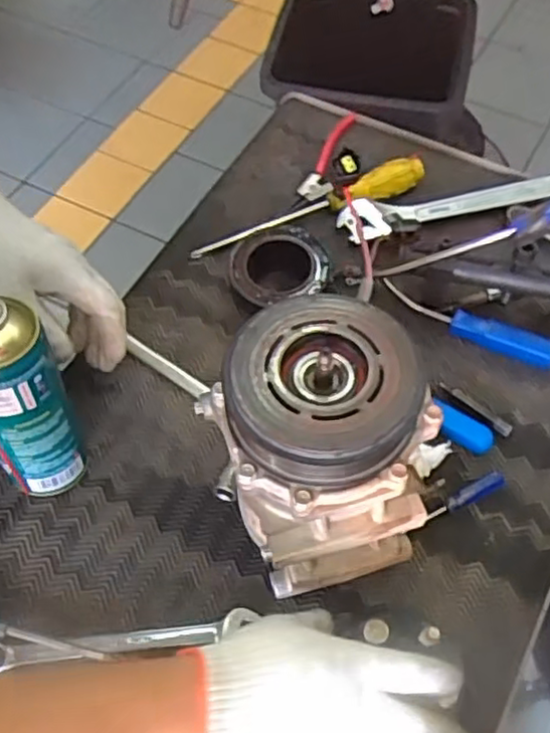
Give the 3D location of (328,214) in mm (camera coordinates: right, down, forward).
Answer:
(55, -149, 715)

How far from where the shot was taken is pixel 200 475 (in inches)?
21.87

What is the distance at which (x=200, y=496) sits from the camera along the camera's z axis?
21.30 inches

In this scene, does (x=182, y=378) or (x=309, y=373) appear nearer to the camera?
(x=309, y=373)

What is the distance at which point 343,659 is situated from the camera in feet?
1.18

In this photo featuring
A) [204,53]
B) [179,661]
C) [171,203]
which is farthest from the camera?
[204,53]

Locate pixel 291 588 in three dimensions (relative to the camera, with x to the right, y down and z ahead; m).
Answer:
(0.011, 0.158, 0.462)

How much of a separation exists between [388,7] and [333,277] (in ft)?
3.60

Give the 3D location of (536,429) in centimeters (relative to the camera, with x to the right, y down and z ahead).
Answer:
(22.7, 5.6, 57.7)

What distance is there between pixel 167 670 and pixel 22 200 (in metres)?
1.81

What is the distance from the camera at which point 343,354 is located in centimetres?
39.7

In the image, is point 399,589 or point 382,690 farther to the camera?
point 399,589

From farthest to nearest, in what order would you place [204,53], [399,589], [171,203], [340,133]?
[204,53] > [171,203] > [340,133] > [399,589]

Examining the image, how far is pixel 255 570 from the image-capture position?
50.7cm

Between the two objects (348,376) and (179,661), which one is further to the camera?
(348,376)

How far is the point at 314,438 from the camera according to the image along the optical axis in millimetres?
355

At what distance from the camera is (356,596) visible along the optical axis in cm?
49.2

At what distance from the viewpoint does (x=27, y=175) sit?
1955mm

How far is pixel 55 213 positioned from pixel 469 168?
136.4cm

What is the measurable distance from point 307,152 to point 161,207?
3.728 ft

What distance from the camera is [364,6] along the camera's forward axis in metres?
1.54

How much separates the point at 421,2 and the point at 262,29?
3.062ft

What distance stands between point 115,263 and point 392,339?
1.53 m
